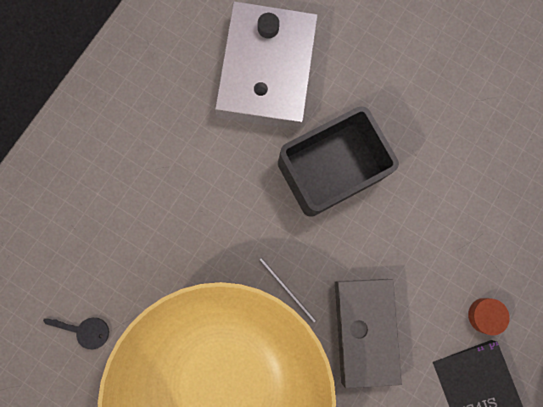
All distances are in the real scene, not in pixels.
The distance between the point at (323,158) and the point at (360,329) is 15.7cm.
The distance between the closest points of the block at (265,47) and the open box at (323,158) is 1.4cm.
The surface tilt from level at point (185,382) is 0 degrees.
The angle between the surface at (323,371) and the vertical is 19 degrees.
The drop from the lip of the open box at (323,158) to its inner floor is 3.8cm.
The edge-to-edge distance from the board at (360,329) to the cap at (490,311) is 7.1cm.
